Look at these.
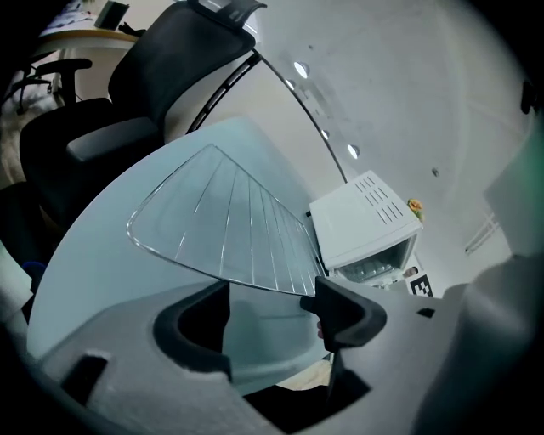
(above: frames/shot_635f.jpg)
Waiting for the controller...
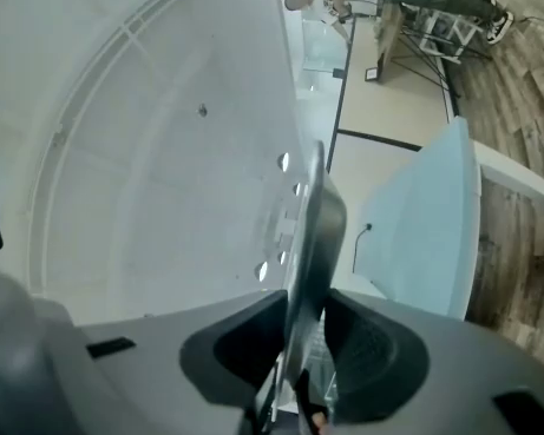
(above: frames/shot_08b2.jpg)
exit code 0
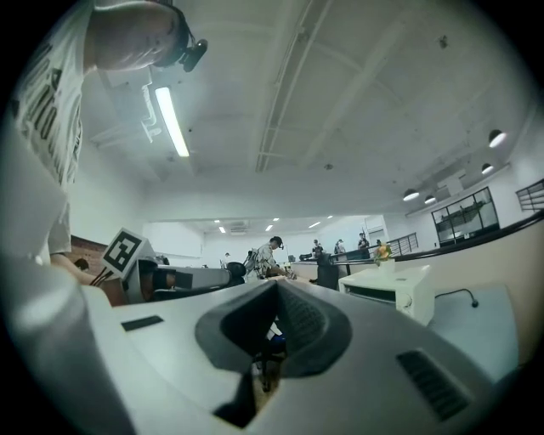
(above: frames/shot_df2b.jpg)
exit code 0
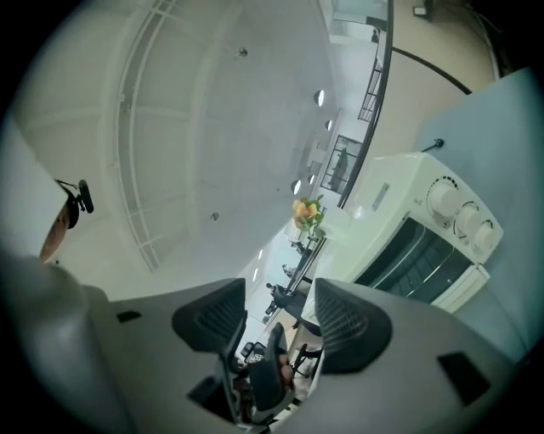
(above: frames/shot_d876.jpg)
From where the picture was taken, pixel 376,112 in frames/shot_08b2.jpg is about 102.3 cm away.
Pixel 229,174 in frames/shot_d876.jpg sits 312.8 cm from the camera.
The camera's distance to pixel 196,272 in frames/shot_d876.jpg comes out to 233.6 cm.
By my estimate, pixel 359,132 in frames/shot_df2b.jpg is 238.0 cm from the camera.
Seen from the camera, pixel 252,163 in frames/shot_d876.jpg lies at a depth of 369.6 cm.
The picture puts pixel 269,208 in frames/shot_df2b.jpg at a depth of 313.3 cm.
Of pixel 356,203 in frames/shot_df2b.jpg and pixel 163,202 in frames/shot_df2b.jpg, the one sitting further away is pixel 356,203 in frames/shot_df2b.jpg.
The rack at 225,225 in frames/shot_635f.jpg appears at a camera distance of 15.1 cm.
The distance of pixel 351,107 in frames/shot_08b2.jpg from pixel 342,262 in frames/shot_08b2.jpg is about 109.2 cm.
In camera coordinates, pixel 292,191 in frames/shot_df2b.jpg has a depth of 337.8 cm.
